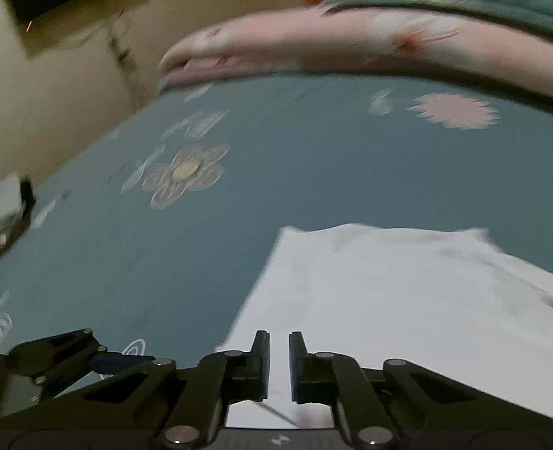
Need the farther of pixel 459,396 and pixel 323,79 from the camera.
Pixel 323,79.

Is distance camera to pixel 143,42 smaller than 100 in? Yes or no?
Yes.

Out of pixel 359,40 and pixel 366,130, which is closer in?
Pixel 366,130.

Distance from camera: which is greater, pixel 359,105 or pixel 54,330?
Pixel 359,105.

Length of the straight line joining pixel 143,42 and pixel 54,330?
Approx. 68.8 in.

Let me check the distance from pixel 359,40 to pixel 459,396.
Approx. 28.4 in.

